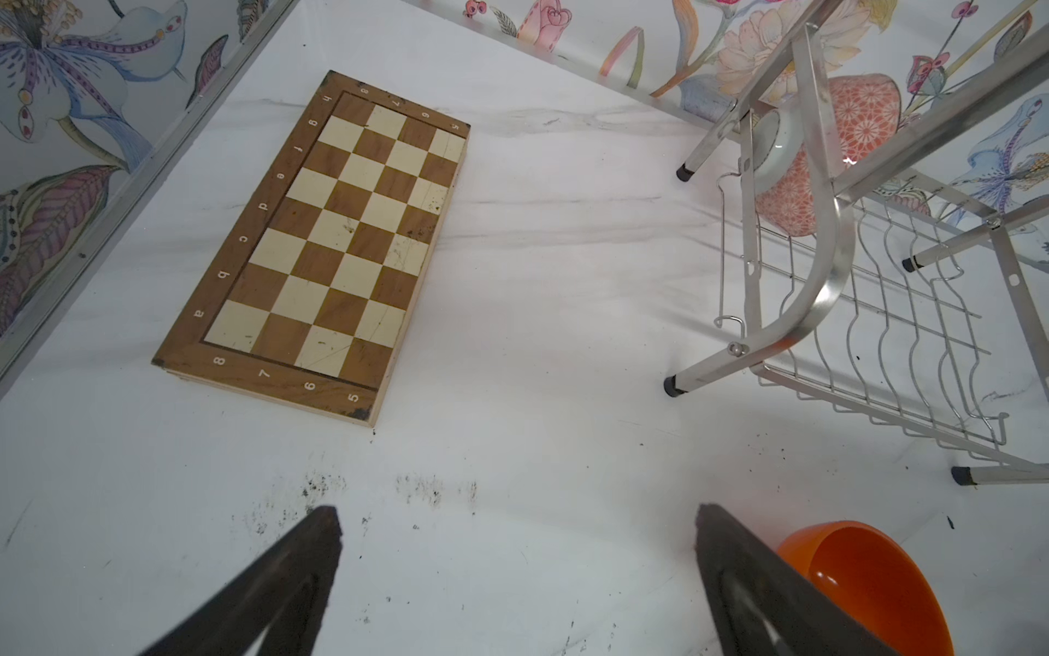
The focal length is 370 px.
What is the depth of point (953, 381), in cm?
38.9
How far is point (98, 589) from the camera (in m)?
0.189
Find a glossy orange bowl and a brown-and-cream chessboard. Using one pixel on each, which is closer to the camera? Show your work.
Glossy orange bowl: at (847, 556), depth ≈ 26.3 cm
Brown-and-cream chessboard: at (289, 329), depth ≈ 22.6 cm
Compare the depths: 22.6 < 26.3
Answer: brown-and-cream chessboard
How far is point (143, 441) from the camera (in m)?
0.214
